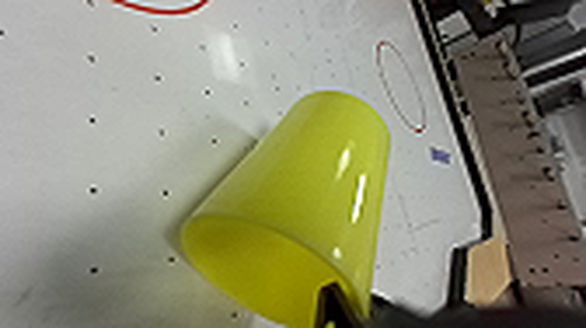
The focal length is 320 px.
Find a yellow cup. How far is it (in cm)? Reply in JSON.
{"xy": [294, 218], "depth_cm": 11.0}
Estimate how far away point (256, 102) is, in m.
0.18
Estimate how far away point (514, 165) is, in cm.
163.2
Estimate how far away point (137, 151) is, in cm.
12.0
